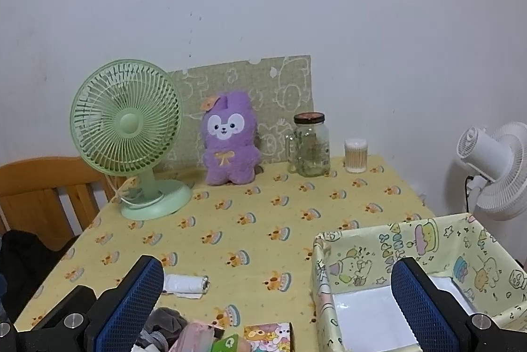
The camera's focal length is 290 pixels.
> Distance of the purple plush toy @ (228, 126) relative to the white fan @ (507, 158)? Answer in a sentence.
The actual distance between the white fan @ (507, 158) and the purple plush toy @ (228, 126) is close to 733mm.
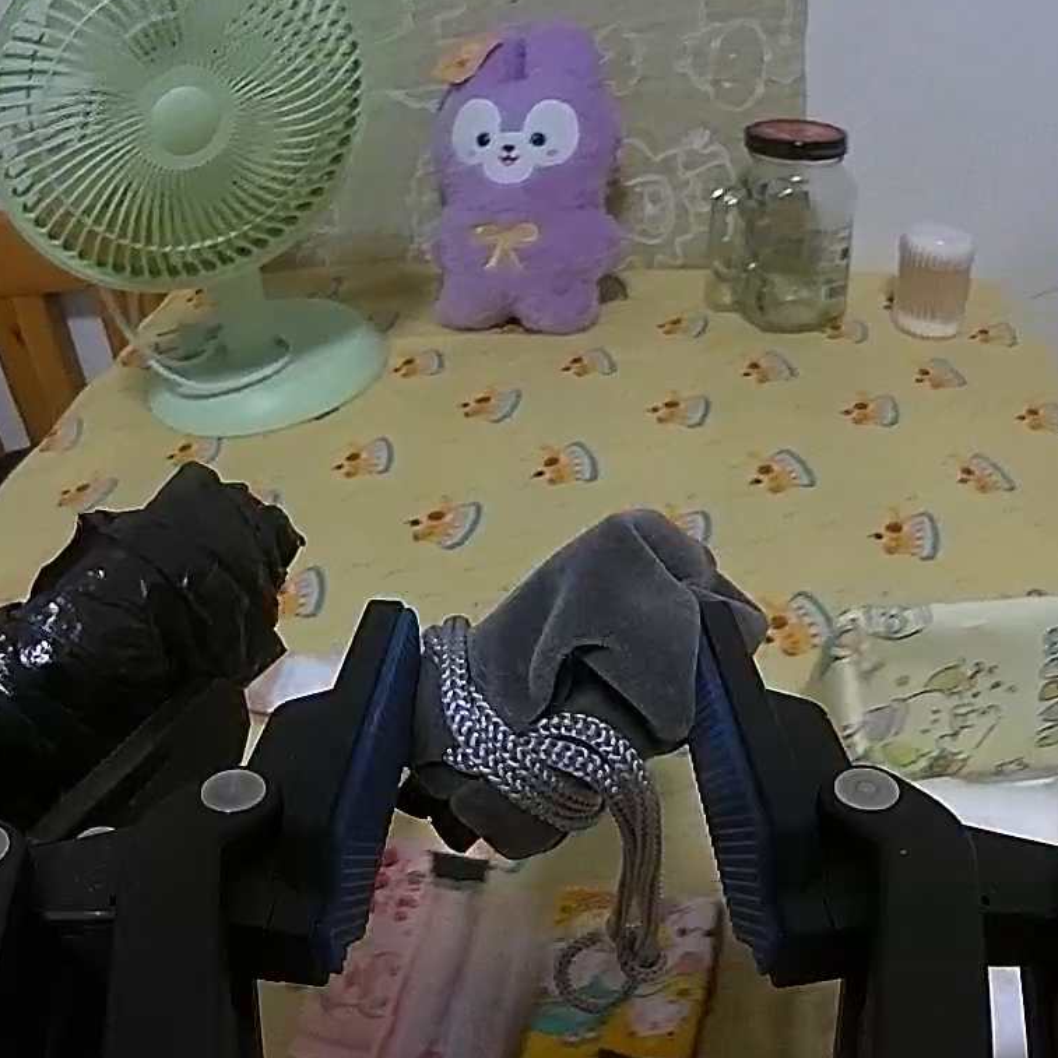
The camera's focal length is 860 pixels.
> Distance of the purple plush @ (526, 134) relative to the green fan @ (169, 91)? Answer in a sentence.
The actual distance between the green fan @ (169, 91) and the purple plush @ (526, 134) is close to 266mm.
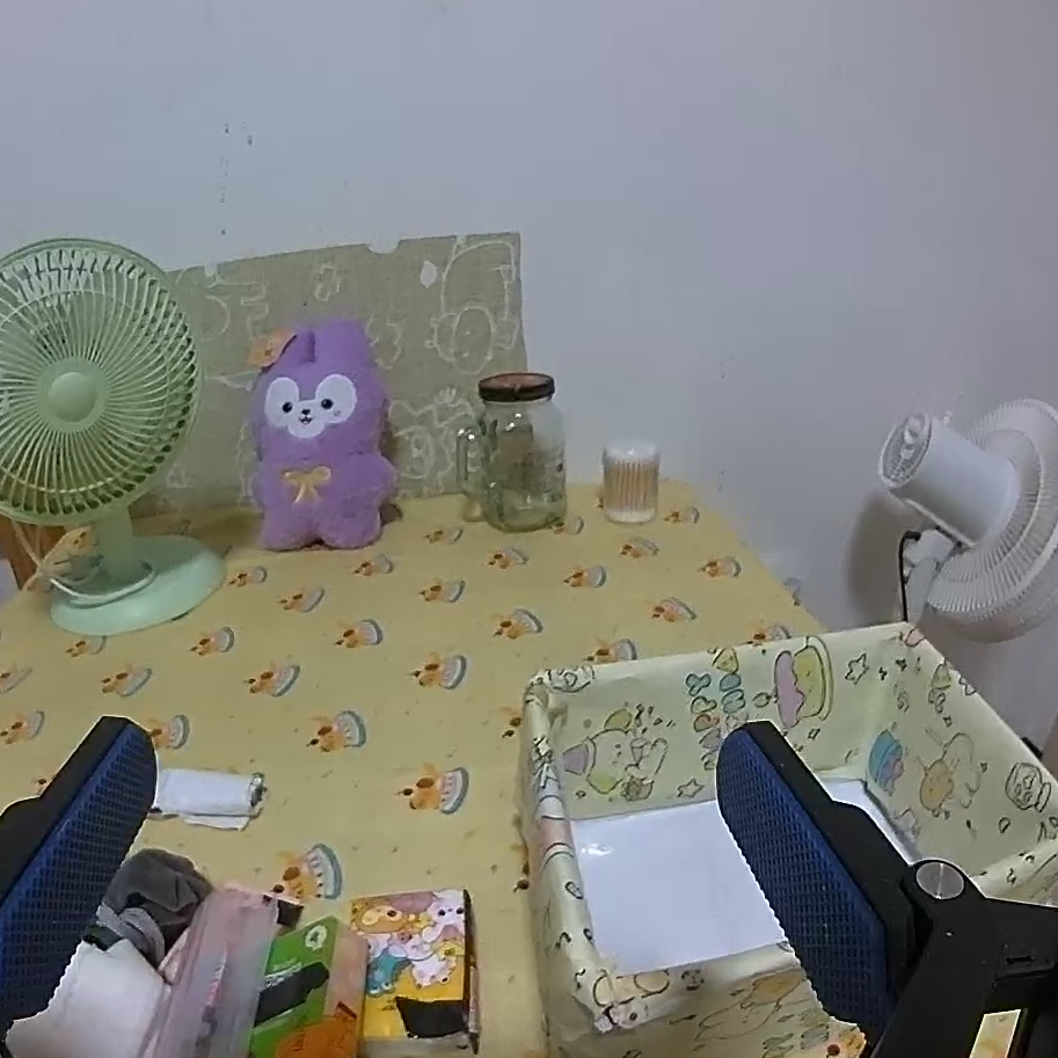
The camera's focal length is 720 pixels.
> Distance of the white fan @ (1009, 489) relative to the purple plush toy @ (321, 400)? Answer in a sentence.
The actual distance between the purple plush toy @ (321, 400) and the white fan @ (1009, 489) is close to 738mm.
